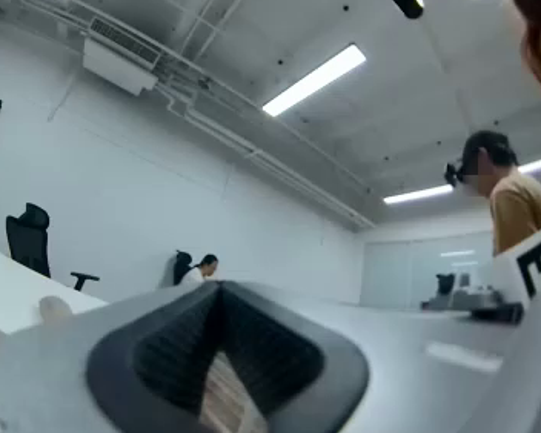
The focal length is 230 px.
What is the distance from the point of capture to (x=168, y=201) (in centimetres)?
262.3

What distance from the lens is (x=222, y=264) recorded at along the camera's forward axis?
3052 mm

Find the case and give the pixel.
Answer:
(56, 310)

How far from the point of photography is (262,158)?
319.3 cm

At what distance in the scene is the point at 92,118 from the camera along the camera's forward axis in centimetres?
200.1

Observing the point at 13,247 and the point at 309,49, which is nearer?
the point at 13,247

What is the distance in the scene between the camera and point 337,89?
2.815m

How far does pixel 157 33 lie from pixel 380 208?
531.2cm

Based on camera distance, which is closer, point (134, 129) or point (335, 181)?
point (134, 129)

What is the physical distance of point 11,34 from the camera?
1.111 metres

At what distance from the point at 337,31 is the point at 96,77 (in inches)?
115.60

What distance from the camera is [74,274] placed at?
134.2cm

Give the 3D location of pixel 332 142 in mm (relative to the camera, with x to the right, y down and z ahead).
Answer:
(1109, -1246, 3923)

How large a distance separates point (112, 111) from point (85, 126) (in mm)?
406

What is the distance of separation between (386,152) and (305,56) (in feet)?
7.950

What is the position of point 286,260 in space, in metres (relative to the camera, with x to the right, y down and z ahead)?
(0.266, 0.704, 3.854)

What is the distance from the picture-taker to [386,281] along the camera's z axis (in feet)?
15.304

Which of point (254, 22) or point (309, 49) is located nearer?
point (254, 22)
